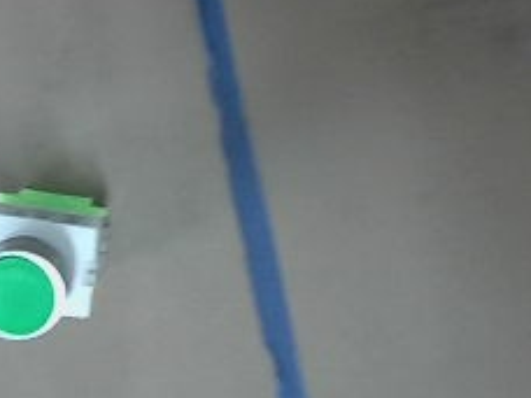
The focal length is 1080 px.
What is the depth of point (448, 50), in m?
0.349
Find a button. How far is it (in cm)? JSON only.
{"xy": [31, 275], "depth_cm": 30.5}
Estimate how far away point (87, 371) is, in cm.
37.7
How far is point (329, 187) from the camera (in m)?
0.360
